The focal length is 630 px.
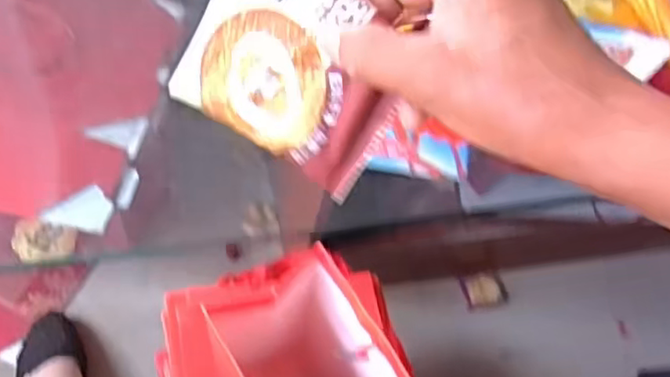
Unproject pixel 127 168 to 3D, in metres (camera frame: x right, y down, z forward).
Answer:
(-0.243, -0.023, 0.713)

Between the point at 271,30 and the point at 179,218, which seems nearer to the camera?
the point at 271,30

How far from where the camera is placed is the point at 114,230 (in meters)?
0.856

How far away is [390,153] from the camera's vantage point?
0.427 meters

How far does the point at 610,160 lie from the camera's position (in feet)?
0.730

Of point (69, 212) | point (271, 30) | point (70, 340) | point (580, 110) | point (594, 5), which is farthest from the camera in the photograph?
point (70, 340)

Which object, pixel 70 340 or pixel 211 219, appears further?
pixel 211 219

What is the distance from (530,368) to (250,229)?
19.13 inches

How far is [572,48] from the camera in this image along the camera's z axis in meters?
0.225

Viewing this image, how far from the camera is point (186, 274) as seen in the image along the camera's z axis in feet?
2.944

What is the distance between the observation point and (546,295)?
3.244ft

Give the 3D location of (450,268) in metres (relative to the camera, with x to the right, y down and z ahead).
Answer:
(0.162, 0.115, 0.925)

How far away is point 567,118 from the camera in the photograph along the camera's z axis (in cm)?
22.3

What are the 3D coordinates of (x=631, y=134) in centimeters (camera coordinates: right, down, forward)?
(9.5, -1.7, 21.8)

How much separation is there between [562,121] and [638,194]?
1.39 inches

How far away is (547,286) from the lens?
38.78 inches

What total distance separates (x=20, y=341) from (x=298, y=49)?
0.672 metres

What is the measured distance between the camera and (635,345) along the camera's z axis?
93.9 centimetres

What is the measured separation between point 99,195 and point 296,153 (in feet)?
1.444

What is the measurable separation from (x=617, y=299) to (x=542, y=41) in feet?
2.682

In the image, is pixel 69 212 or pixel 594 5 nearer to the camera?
pixel 594 5

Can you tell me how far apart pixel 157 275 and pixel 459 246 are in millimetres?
426

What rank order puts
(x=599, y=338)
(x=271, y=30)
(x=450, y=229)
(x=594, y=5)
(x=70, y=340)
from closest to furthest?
(x=271, y=30), (x=594, y=5), (x=70, y=340), (x=450, y=229), (x=599, y=338)
